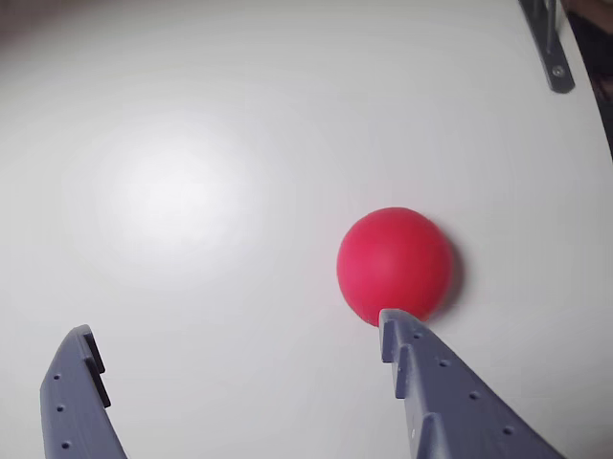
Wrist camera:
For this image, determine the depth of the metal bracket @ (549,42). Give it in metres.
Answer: 0.304 metres
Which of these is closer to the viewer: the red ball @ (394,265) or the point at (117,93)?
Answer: the red ball @ (394,265)
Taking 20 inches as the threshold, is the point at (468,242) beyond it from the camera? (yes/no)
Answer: no
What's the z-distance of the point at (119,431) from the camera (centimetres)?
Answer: 28.6 centimetres
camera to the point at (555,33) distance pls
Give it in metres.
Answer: 0.305 metres
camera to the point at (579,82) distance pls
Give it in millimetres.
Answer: 312 millimetres
